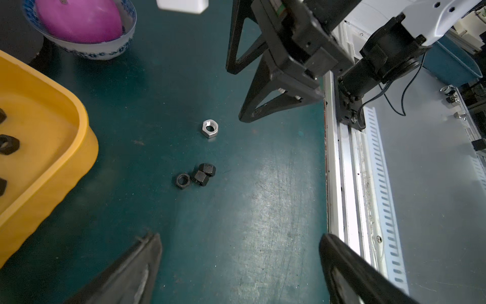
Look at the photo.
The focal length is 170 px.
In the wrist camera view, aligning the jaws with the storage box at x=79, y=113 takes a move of 152 millimeters to the left and 43 millimeters up.
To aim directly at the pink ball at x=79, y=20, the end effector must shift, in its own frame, up.
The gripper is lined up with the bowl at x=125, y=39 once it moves 153 millimeters to the left and 106 millimeters up.
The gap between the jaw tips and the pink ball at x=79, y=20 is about 269 millimeters.
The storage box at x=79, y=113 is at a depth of 160 millimeters.
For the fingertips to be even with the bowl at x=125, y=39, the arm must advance 201 millimeters.
